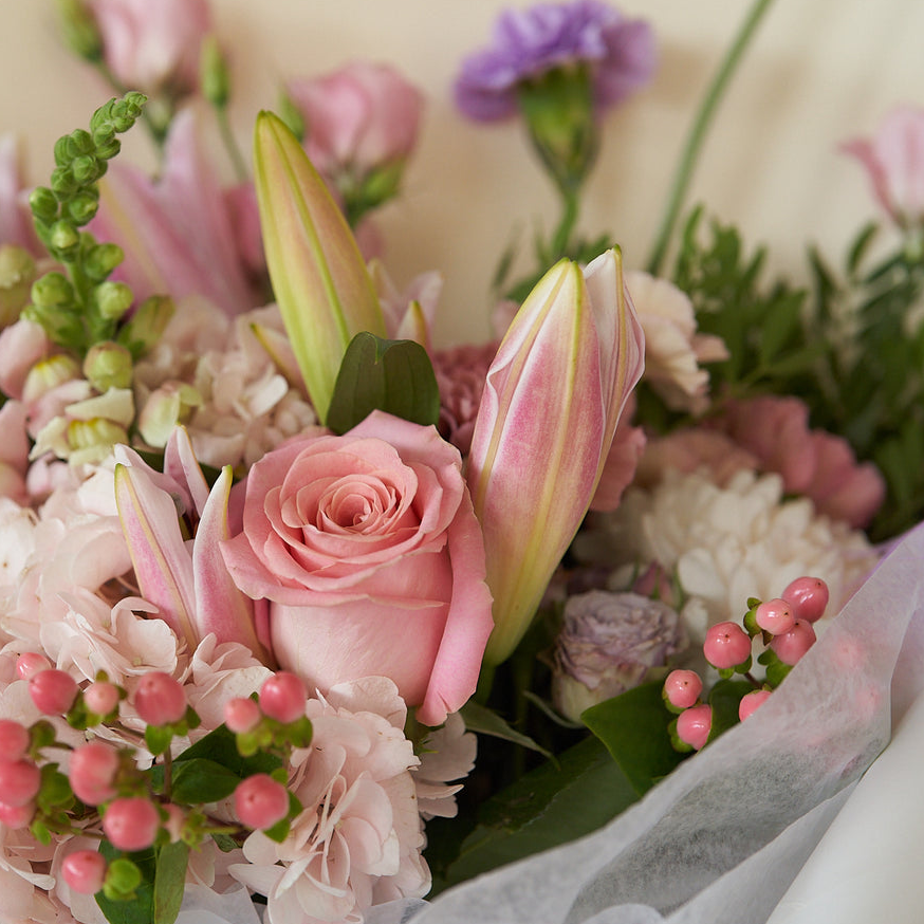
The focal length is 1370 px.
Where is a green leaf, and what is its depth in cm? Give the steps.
Location: (544, 810)
Opposite edges: (447, 872), (618, 767)
Size in the image = √((618 − 447)² + (872 − 767)²) = 201 px
Physical size ≈ 4.3 cm
Depth = focal length × physical size / size in the image = 1370 × 4.3 / 201 = 29.3 cm
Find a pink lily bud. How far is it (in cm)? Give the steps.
Location: (548, 430)
Opposite edges: (486, 660), (599, 256)
Size in the image = √((599 − 486)² + (660 − 256)²) = 420 px
Physical size ≈ 8.0 cm
Depth = focal length × physical size / size in the image = 1370 × 8.0 / 420 = 26.1 cm
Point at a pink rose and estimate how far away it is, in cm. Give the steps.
Location: (368, 561)
Opposite edges: (300, 440), (450, 708)
Size in the image = √((450 − 300)² + (708 − 440)²) = 307 px
Physical size ≈ 5.9 cm
Depth = focal length × physical size / size in the image = 1370 × 5.9 / 307 = 26.3 cm
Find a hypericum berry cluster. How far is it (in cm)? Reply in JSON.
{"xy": [137, 787], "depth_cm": 23.1}
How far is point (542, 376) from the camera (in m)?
0.256
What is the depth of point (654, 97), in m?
0.468
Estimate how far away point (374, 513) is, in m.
0.259
